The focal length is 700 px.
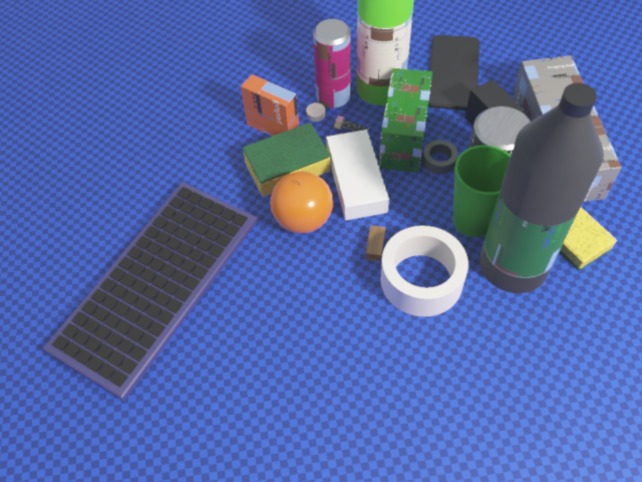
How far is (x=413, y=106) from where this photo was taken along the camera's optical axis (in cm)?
98.1

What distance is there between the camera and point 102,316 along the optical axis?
0.889 meters

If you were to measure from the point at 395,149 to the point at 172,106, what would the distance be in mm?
370

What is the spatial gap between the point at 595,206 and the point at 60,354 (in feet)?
2.403

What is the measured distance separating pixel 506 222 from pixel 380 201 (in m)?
0.197

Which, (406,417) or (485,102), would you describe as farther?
(485,102)

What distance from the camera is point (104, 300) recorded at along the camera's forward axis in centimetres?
90.1

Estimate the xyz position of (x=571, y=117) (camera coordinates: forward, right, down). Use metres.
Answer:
(0.677, 0.236, -0.116)

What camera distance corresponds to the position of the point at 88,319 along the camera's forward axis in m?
0.887

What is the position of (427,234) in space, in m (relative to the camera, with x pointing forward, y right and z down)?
(0.904, 0.136, -0.008)

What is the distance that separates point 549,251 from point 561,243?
0.017 m

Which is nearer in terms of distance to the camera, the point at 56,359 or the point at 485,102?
the point at 56,359

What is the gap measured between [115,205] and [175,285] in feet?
0.588

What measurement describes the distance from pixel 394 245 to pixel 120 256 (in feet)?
1.203

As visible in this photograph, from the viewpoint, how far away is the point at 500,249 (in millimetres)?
853

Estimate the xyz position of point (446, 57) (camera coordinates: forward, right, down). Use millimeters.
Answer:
(1129, 200, -291)

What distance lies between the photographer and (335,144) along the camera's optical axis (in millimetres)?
1010

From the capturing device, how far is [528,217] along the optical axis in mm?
775

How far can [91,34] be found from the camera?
1.203m

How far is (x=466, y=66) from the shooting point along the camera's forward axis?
3.665ft
